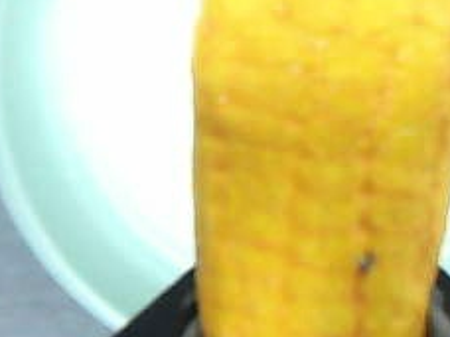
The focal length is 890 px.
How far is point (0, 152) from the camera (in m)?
0.284
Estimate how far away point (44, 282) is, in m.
0.320
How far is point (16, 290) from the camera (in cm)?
32.1
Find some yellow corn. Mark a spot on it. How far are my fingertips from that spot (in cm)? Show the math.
Where the fingertips would meet: pixel (313, 288), depth ≈ 13.4 cm
Yellow corn: pixel (334, 56), depth ≈ 9.5 cm
Ahead = object depth - fingertip depth = 9.5 - 13.4 = -3.9 cm
Right of the fingertips ≈ 0.2 cm
Down from the fingertips ≈ -3.2 cm
Distance = √(ahead² + right² + down²) = √((-3.9)² + 0.2² + (-3.2)²) = 5.0 cm
